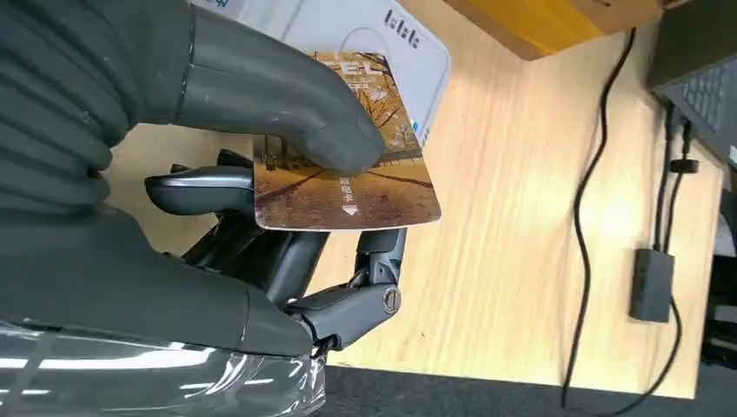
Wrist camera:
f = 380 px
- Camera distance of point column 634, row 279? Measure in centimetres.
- about 36.3 centimetres
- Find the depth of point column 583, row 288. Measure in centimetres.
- about 32.3 centimetres
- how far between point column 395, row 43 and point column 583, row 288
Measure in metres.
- about 0.263 metres
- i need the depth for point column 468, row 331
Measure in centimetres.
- about 25.2 centimetres
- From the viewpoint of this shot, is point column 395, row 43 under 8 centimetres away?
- nope
